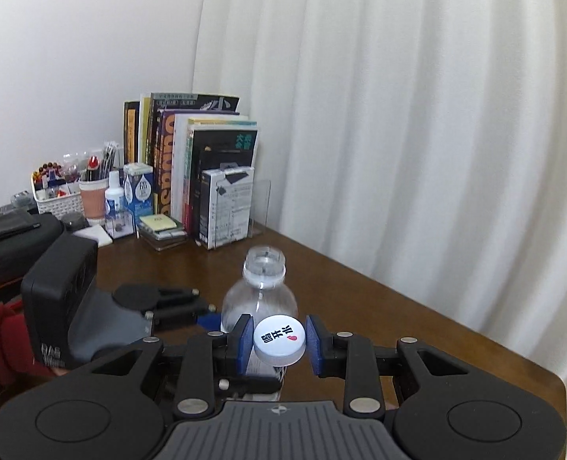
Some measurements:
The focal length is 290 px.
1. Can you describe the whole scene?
A black gripper in the foreground is around a clear plastic bottle, with a round white piece with dark and red markings in front of it, and another black device is at the left. Behind them, a brown wooden surface holds a stack of upright books, a basket of small items and a cup of pens. A pale curtain hangs along the back, beside a plain light wall.
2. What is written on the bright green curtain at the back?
The curtain is whitish, not green, and no writing shows on it.
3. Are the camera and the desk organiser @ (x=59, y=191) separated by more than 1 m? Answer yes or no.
no
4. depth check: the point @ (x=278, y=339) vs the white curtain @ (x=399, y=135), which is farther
the white curtain
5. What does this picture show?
A black gripper is at a clear, empty-looking bottle on a brown wooden surface, with books and small items behind it and a pale curtain along the back.
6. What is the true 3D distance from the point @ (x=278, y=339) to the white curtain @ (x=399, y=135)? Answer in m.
0.486 m
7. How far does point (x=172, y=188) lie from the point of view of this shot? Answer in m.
0.597 m
